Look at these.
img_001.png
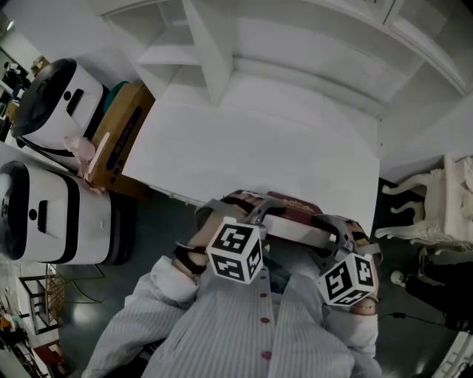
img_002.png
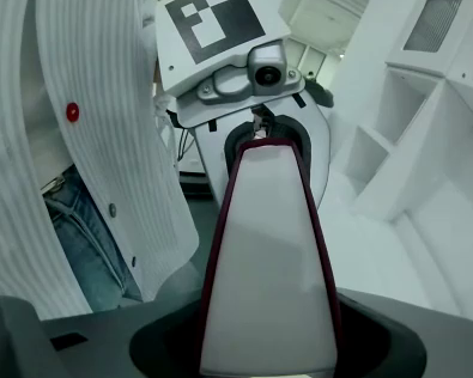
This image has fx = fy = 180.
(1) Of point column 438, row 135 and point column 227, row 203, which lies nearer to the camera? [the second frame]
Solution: Point column 227, row 203.
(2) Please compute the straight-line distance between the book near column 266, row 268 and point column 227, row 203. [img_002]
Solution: Roughly 4.8 centimeters.
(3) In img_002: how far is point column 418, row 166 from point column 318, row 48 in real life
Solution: Roughly 554.1 centimeters.
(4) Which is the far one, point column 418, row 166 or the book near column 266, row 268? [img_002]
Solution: Point column 418, row 166.
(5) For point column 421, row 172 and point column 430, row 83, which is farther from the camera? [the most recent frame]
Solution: Point column 421, row 172.
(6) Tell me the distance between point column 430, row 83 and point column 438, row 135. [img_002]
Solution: Roughly 15.8 centimeters.
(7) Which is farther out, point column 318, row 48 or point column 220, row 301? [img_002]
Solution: Point column 318, row 48.
